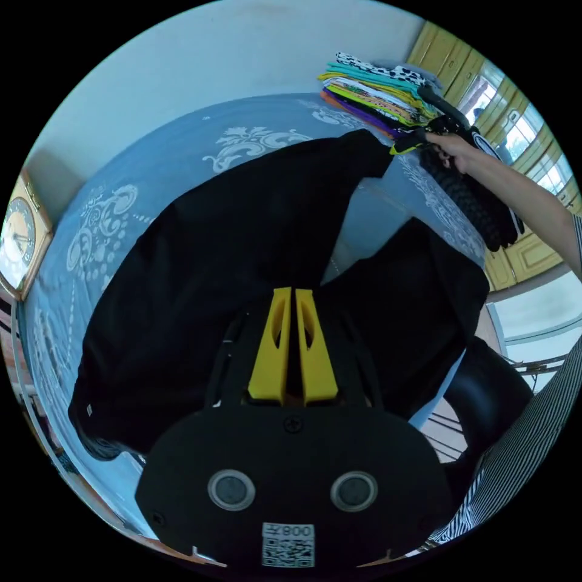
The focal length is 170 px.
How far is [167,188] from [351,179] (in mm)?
408

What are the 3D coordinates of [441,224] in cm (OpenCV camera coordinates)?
(43.1, -21.1, 36.5)

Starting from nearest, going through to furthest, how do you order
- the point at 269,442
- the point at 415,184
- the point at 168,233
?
the point at 269,442, the point at 168,233, the point at 415,184

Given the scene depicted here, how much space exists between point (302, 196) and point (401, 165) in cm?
44.5

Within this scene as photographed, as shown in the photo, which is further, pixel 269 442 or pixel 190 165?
pixel 190 165

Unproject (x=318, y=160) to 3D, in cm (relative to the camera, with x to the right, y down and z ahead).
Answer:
(5.2, -30.2, 30.7)

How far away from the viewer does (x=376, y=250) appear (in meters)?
0.296

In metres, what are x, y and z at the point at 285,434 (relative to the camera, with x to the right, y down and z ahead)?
(-0.003, 0.045, 0.044)

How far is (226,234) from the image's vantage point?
242 mm

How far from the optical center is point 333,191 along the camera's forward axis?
0.302 metres

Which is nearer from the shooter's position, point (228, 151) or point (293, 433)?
point (293, 433)

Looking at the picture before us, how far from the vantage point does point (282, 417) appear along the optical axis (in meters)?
0.050

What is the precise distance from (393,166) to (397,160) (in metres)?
0.068

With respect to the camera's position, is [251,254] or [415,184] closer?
[251,254]

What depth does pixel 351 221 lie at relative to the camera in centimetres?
30.3

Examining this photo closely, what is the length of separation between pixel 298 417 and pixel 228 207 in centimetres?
29.7

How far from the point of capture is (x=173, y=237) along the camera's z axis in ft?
0.772

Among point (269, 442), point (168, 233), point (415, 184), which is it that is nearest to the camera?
point (269, 442)

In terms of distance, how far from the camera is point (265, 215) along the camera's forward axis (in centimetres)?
25.8

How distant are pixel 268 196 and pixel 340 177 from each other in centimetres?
17.6

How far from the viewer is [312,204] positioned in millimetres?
281

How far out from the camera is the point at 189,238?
9.52 inches

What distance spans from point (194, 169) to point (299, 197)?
0.836 feet
